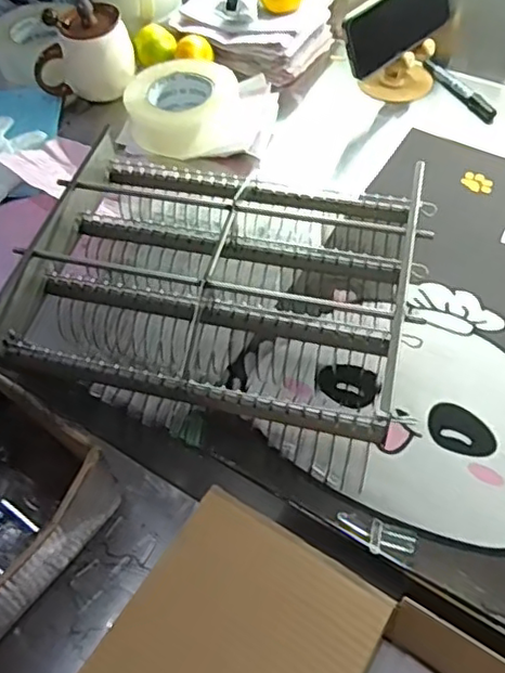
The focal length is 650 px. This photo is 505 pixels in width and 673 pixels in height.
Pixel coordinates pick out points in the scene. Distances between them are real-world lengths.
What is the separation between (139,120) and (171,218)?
0.617ft

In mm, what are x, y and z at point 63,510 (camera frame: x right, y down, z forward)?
(-154, 139, 535)

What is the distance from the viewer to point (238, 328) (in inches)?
21.17

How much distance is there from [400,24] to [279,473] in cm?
56.1

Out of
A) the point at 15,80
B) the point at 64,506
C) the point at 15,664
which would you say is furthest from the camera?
the point at 15,80

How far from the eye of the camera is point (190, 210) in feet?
2.071

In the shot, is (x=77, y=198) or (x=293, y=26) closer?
(x=77, y=198)

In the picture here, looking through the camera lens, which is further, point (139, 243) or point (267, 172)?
point (267, 172)

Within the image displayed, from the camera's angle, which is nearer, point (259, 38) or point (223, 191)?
point (223, 191)

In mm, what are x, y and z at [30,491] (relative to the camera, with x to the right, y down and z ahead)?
(-226, 154, 666)

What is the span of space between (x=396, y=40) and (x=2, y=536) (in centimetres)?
69.7

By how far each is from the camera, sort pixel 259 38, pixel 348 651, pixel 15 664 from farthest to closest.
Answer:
pixel 259 38 → pixel 15 664 → pixel 348 651

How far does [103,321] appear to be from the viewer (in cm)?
56.7

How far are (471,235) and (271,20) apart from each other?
0.401 m

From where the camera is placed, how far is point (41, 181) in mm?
684

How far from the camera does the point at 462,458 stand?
0.527m

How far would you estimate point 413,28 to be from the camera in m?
0.763

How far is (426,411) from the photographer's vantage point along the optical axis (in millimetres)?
544

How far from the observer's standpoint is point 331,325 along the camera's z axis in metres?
0.525

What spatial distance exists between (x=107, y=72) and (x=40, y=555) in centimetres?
58.3

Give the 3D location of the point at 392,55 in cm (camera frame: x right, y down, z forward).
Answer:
(17.0, -34.4, 76.3)

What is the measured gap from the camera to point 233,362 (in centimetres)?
55.8

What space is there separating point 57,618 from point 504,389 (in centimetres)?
45.4
